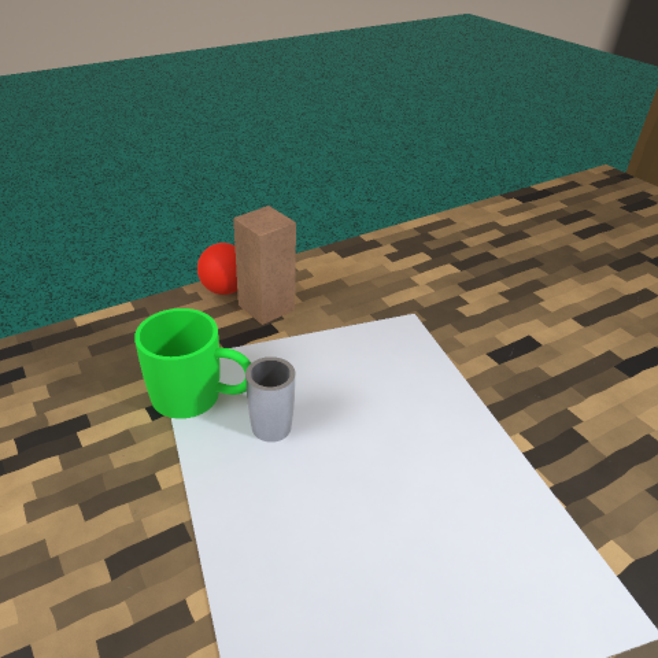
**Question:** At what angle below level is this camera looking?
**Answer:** 38°

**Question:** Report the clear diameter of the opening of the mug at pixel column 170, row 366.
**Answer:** 0.07 m

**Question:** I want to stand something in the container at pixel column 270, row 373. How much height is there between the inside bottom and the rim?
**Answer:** 0.07 m

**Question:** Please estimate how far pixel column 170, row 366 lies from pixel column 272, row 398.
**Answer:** 0.10 m

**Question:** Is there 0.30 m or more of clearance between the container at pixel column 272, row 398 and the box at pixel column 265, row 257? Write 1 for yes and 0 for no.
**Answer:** 0

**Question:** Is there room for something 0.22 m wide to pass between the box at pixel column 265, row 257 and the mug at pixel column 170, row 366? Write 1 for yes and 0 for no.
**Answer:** 0

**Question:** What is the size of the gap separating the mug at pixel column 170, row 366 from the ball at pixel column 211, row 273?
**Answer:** 0.13 m

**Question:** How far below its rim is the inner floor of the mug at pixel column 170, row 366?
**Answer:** 0.08 m

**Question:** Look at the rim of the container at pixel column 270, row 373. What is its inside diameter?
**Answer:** 0.04 m

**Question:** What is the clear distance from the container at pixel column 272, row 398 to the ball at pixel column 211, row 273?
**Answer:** 0.20 m

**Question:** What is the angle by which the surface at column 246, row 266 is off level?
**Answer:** 90°

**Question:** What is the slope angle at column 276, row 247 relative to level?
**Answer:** 90°

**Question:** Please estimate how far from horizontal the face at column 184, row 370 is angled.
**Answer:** 89°

